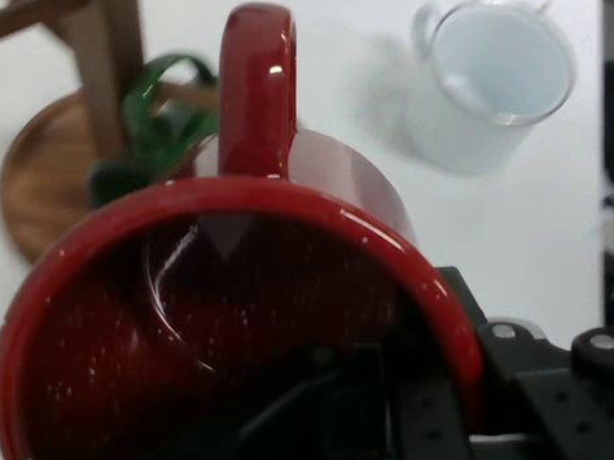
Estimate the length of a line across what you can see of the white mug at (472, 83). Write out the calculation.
True size ≈ 8.7 cm
Edge pixels: (415, 80), (570, 90)
Apparent size = sqrt((570 - 415)^2 + (90 - 80)^2) = 155 px
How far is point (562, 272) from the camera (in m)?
0.480
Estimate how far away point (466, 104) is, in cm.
43.0
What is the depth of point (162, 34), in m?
0.501
